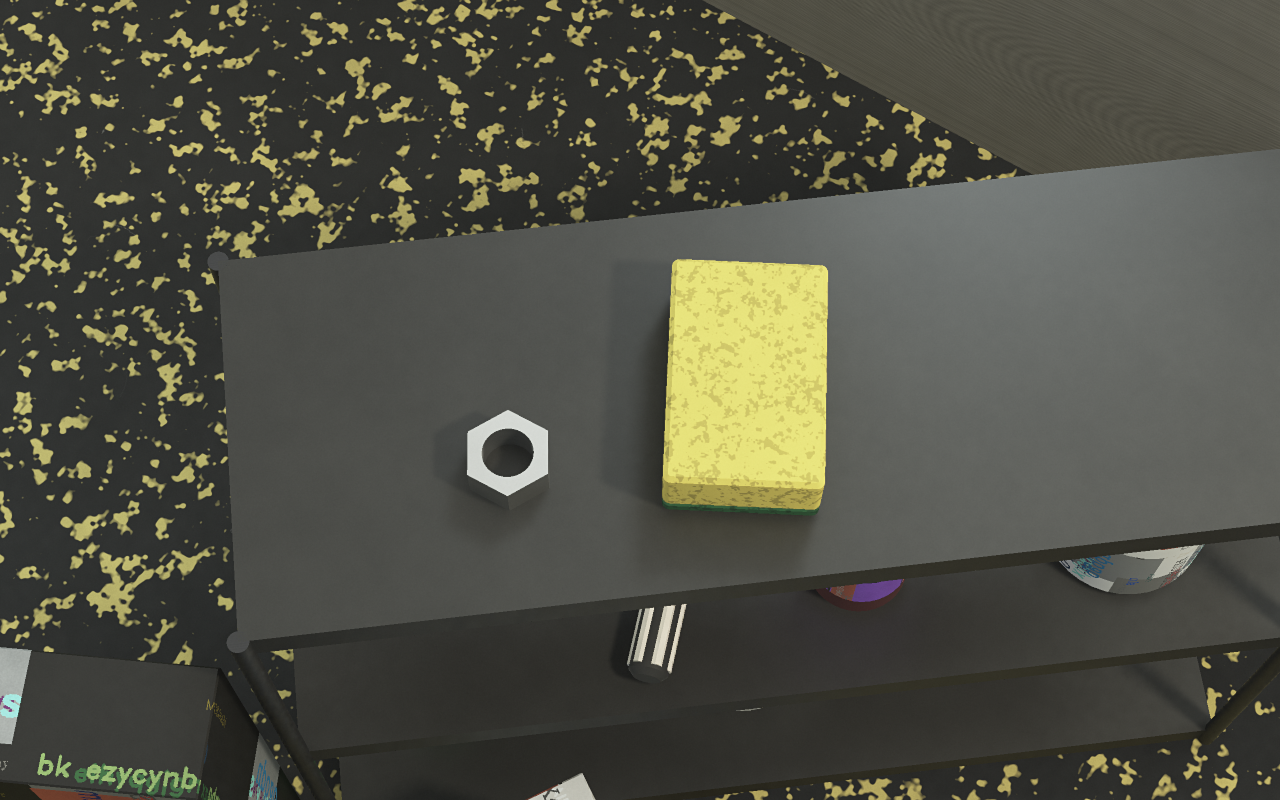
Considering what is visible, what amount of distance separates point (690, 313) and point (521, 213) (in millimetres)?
488

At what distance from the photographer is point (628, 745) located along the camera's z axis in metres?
1.22

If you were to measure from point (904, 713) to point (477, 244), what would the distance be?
1.405ft

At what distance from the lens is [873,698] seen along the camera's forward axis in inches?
48.32

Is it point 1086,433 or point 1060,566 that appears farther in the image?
point 1060,566

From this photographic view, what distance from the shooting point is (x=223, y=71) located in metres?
1.40

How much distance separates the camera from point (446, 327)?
92.6 cm

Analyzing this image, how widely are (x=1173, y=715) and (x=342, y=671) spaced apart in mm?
471

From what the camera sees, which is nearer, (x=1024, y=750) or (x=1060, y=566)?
(x=1060, y=566)

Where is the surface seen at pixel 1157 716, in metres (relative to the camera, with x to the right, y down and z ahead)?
(0.285, 0.174, 1.224)

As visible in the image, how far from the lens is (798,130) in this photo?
138.8 centimetres

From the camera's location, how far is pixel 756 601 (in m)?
1.06

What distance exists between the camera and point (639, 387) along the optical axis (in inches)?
36.03

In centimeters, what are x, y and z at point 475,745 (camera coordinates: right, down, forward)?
(-9.0, 18.9, 121.6)

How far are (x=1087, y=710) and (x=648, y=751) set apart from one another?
24.3 cm

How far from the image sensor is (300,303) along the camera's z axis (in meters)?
0.93

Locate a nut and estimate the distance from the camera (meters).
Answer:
(499, 436), 0.895 meters
